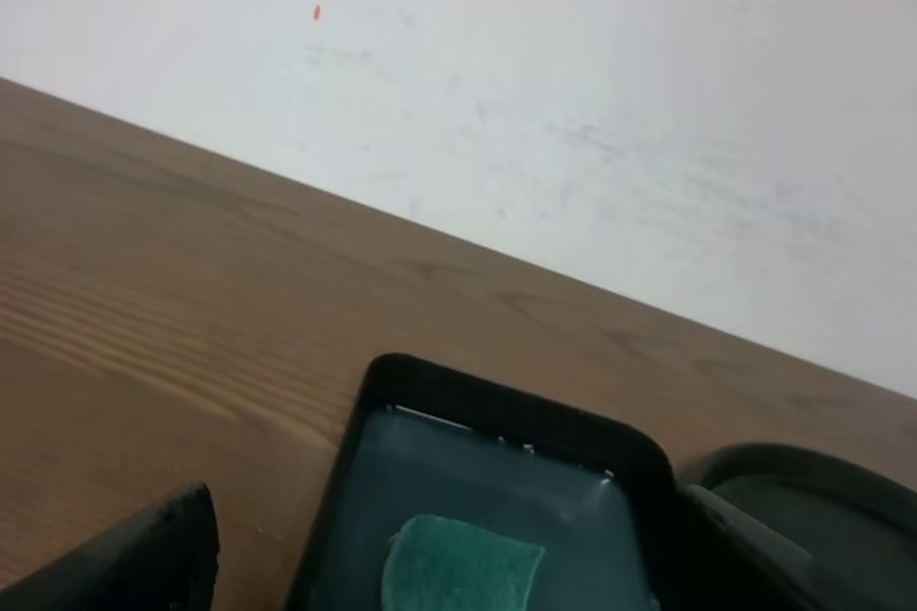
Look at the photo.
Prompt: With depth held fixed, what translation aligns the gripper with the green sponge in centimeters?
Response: The move is 0.6 cm to the right and 13.5 cm down.

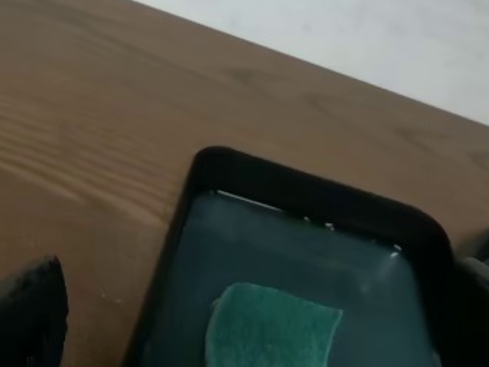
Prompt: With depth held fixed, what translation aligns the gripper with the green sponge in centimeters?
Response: The move is 0.6 cm to the right and 13.5 cm down.

